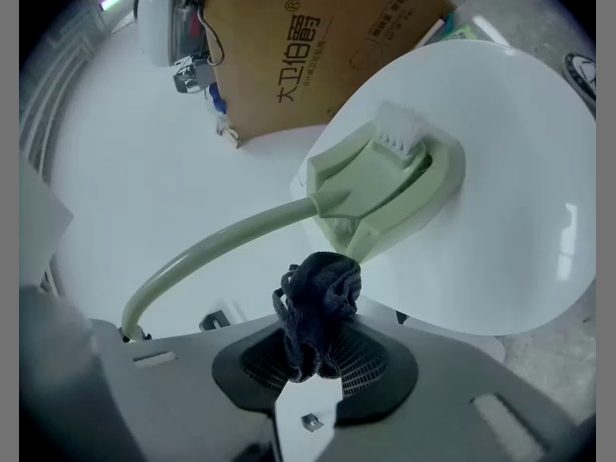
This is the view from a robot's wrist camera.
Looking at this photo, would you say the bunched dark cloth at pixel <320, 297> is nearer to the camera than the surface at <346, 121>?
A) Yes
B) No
A
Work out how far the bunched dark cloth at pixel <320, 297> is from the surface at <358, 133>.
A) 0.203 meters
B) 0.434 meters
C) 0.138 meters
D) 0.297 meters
C
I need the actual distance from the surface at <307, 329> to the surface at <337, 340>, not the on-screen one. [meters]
0.025 meters
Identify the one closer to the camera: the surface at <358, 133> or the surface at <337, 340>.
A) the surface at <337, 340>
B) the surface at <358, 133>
A
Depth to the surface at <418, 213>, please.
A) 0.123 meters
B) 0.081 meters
B
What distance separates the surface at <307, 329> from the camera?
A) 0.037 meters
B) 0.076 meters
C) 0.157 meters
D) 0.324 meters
B
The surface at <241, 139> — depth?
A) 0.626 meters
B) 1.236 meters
A
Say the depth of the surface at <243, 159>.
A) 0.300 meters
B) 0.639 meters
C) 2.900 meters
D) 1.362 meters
B
